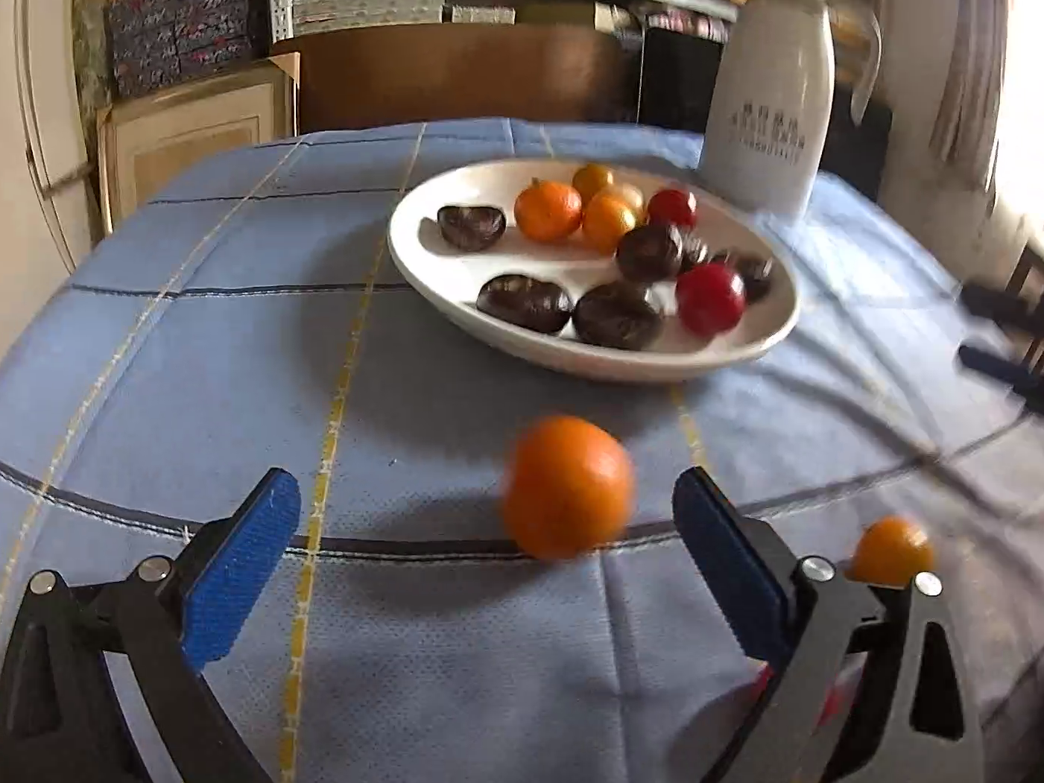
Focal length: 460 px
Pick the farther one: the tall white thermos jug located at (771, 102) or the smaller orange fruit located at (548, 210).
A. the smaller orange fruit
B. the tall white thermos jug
B. the tall white thermos jug
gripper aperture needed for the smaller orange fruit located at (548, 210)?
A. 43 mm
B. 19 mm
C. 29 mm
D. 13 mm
A. 43 mm
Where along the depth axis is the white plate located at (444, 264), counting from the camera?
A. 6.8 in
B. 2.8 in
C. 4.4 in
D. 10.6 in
D. 10.6 in
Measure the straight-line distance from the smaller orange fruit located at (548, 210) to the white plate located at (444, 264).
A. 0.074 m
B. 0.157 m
A. 0.074 m
